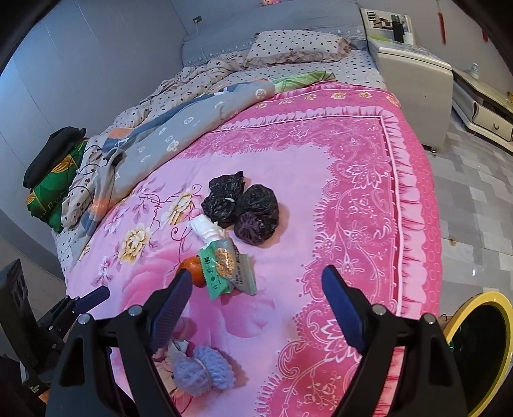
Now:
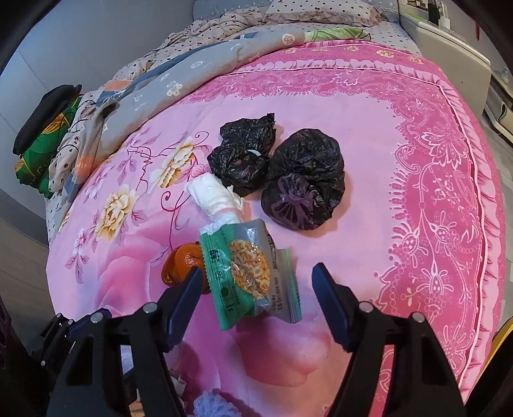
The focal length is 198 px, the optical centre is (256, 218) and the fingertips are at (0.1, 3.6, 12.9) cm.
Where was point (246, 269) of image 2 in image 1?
[223, 263]
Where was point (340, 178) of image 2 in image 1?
[273, 211]
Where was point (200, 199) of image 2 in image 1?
[197, 230]
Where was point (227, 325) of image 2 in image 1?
[214, 297]
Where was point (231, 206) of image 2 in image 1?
[216, 233]
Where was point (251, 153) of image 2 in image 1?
[228, 200]
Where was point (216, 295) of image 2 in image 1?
[208, 281]
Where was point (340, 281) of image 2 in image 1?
[279, 270]
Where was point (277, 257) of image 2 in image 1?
[239, 257]
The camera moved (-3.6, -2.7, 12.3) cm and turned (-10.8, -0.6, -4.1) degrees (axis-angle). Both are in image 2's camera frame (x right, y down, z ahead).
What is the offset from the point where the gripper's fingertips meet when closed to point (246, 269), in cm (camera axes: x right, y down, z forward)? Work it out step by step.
Match in image 1: (223, 263)
Lens distortion: small
Corrected for the turn = (223, 263) rotated by (10.8, 0.6, 4.1) degrees = (224, 223)
Disparity in y = 223 − 269 = -46 px
Pixels from centre = 223 − 218 = 5 px
Depth = (focal length × move down − pixels from centre × move ahead) ÷ disparity = (198 × (-2.7) − 5 × 12.3) ÷ (-46) = (-534.6 − 61.5) ÷ (-46) = -596.1 ÷ (-46) = 13.0 cm
Right of the camera = (x − centre x) × depth ÷ focal length = (246 − 256) × 13.0 ÷ 198 = -0.7 cm
Down from the camera = (y − centre y) × depth ÷ focal length = (269 − 218) × 13.0 ÷ 198 = 3.3 cm
From the fingertips = (right, down, depth) − fingertips = (-0.7, 3.3, 13.0) − (0.1, 3.6, 12.9) = (-0.8, -0.3, 0.1) cm
Is that point where the fingertips would close? yes
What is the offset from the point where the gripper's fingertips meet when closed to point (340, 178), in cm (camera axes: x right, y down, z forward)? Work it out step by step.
Match in image 1: (273, 211)
Lens distortion: too large to triangulate
Estimated depth ≈ 14.2 cm
Right of the camera ≈ 6.5 cm
Down from the camera ≈ -3.1 cm
From the fingertips = (right, down, depth) − fingertips = (6.5, -3.1, 14.2) − (0.1, 3.6, 12.9) = (6.4, -6.7, 1.3) cm
Is that point where the fingertips would close? no
